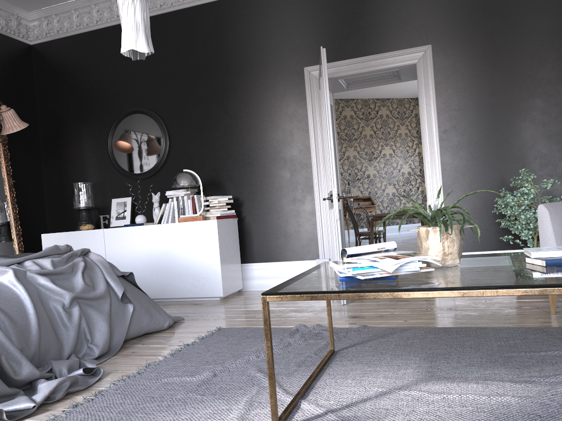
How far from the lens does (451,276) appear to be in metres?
1.97

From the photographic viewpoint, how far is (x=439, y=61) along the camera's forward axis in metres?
5.10

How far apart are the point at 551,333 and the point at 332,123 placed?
12.4 feet

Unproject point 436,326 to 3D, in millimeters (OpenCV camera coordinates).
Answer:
(1096, 749, 3428)

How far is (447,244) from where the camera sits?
7.29ft

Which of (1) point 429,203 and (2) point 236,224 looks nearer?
(1) point 429,203

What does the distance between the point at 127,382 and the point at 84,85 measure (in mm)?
4988

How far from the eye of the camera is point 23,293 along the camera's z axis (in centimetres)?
300

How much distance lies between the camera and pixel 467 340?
2992 mm

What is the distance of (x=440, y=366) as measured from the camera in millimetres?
2563

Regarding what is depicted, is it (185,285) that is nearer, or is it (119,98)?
(185,285)

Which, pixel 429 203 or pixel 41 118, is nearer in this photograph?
pixel 429 203

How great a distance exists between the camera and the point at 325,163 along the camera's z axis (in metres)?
5.41

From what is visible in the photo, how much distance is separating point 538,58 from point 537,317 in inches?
109

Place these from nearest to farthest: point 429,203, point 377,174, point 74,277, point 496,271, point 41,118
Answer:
1. point 496,271
2. point 74,277
3. point 429,203
4. point 41,118
5. point 377,174

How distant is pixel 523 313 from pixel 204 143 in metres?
3.99

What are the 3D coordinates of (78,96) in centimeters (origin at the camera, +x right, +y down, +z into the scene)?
(-273, -167, 656)

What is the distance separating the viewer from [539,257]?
2.10m

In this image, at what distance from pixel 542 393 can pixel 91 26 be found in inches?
258

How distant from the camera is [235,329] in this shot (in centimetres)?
383

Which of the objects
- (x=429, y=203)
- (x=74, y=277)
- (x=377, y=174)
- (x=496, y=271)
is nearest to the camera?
(x=496, y=271)

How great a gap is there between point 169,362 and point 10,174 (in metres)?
4.41

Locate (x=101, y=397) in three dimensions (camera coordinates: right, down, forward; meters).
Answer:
(-0.93, 0.92, 2.52)
